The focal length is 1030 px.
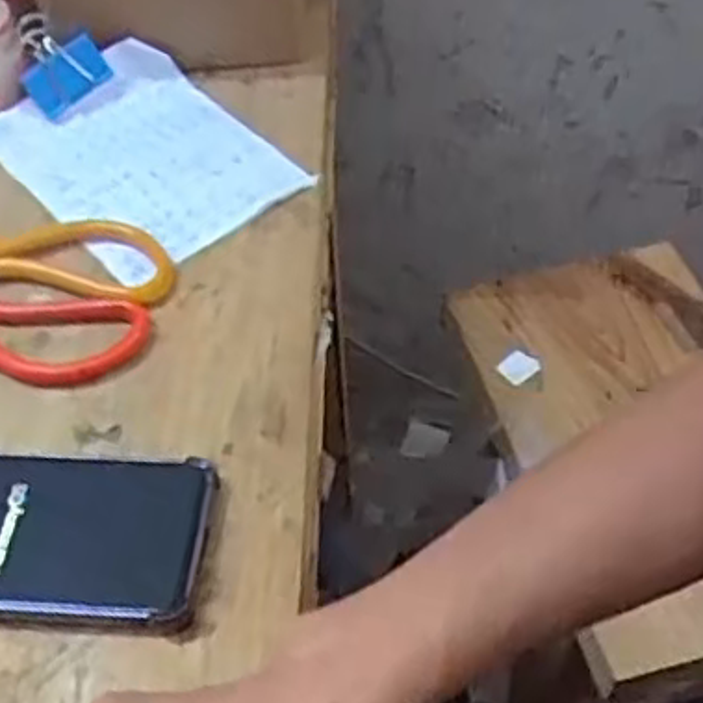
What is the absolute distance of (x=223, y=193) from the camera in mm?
606

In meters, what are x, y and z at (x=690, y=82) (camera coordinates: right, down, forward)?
(0.314, -0.249, 0.944)

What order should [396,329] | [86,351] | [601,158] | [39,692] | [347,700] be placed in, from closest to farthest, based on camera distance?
[347,700], [39,692], [86,351], [601,158], [396,329]

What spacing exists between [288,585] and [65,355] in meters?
0.179

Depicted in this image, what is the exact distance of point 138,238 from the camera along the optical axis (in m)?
0.575

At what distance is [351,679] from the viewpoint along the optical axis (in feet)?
1.122

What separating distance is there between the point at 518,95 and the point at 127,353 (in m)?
0.603

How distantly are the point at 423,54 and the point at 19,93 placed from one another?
439 mm

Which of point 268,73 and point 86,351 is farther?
point 268,73

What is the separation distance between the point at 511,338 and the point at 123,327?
34.7cm

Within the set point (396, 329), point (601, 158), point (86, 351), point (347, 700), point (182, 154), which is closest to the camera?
point (347, 700)

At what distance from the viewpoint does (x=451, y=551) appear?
372 millimetres

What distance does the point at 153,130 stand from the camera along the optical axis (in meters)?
0.655

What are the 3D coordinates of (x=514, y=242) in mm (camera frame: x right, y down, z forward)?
(177, -119, 1110)

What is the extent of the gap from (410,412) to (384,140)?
1.316 feet

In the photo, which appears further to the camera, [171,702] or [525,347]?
[525,347]

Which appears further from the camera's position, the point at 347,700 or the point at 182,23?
the point at 182,23

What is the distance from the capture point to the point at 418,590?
0.360 metres

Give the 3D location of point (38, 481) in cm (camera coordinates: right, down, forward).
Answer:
(-14.2, 5.8, 46.9)

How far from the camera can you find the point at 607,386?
0.763 meters

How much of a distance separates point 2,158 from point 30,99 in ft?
0.154

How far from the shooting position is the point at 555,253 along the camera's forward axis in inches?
44.34

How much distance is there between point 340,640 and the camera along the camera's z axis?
0.354m
